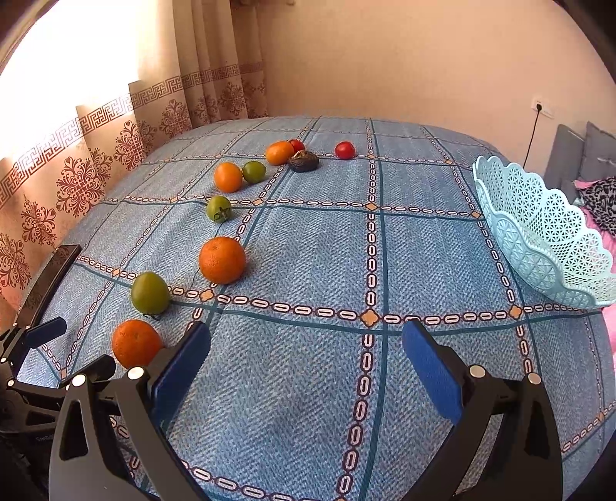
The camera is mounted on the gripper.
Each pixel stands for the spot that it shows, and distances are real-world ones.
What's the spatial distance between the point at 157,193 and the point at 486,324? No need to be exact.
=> ~42 cm
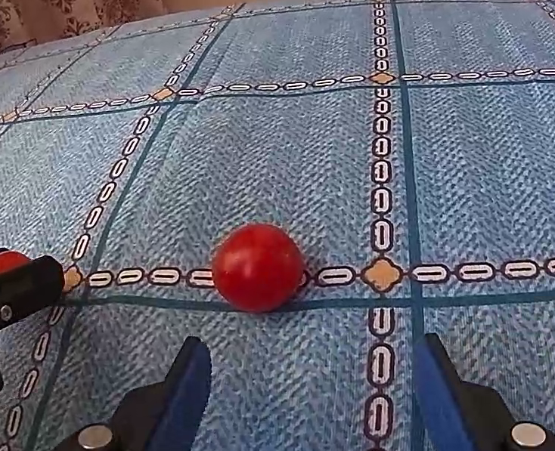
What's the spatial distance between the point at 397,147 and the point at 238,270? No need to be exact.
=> ~9 cm
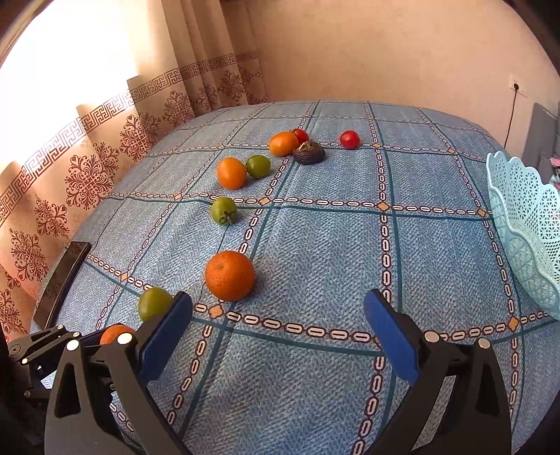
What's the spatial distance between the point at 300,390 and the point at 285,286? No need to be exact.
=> ~8 cm
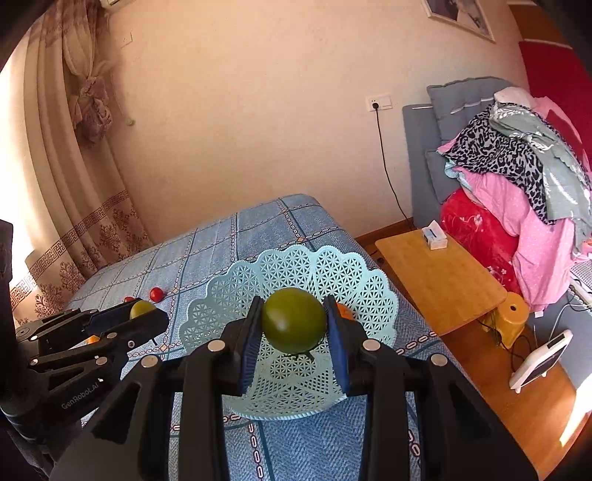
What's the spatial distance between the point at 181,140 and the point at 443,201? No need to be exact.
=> ~154 cm
